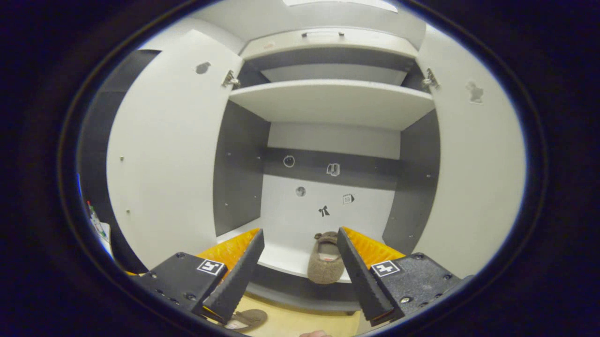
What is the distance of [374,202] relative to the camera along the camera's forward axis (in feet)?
1.461

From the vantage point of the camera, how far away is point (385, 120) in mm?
356

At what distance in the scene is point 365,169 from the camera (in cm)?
45.3

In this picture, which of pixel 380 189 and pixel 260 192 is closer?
pixel 380 189

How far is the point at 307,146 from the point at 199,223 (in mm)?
423

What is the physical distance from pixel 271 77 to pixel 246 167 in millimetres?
373

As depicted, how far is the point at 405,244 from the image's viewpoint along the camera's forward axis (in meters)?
0.254

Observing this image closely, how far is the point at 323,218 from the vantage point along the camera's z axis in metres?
0.499

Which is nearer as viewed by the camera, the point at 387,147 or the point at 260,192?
the point at 387,147

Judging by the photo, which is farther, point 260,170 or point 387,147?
point 260,170

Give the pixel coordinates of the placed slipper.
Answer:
[326,257]

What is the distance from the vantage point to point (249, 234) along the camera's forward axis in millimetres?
132

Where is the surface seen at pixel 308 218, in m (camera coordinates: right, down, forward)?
(0.026, 0.188, 0.515)

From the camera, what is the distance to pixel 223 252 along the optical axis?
91 millimetres

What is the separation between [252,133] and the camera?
1.493 ft

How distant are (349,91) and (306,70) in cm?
23.1

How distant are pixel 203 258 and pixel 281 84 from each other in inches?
13.54

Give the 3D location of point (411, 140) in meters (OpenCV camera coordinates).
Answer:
(0.306, -0.100, 0.322)
